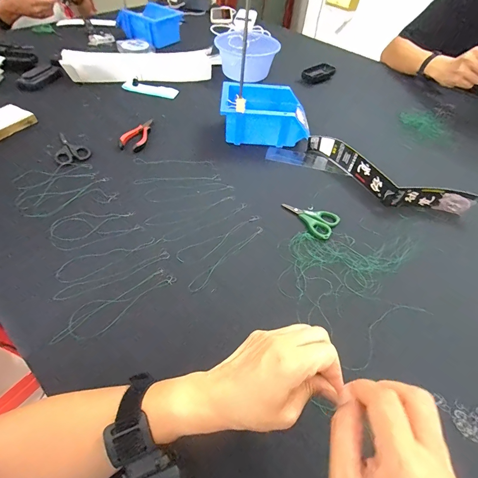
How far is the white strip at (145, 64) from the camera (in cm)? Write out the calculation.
Edges: (61, 66), (211, 68)
Physical size ≈ 38.8 cm
Size in pixels = sqrt((211 - 61)^2 + (68 - 66)^2) = 150 px
Focal length ≈ 300 px
Distance = focal length * physical size / size in pixels = 300 * 38.8 / 150 = 77.6 cm
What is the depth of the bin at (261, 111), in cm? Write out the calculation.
Edges: (219, 113), (305, 113)
Physical size ≈ 18.2 cm
Size in pixels = 305 - 219 = 86 px
Distance = focal length * physical size / size in pixels = 300 * 18.2 / 86 = 63.5 cm
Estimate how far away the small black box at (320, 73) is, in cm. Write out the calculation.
Edges: (301, 79), (335, 68)
Physical size ≈ 10.4 cm
Size in pixels = sqrt((335 - 301)^2 + (79 - 68)^2) = 36 px
Distance = focal length * physical size / size in pixels = 300 * 10.4 / 36 = 86.7 cm
